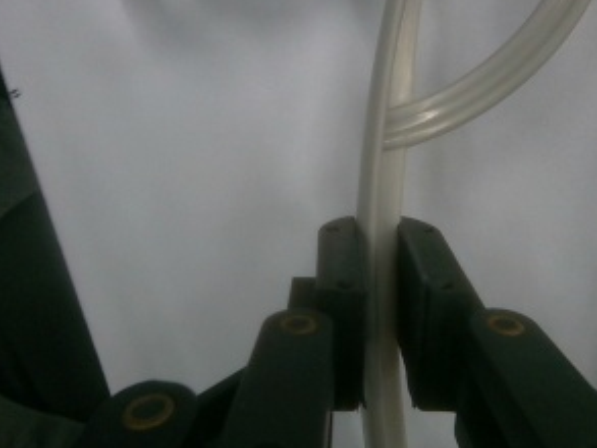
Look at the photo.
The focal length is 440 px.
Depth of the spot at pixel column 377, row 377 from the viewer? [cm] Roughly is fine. 9
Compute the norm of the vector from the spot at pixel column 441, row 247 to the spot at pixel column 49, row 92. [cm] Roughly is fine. 13
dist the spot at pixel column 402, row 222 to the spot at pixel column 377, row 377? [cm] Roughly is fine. 3
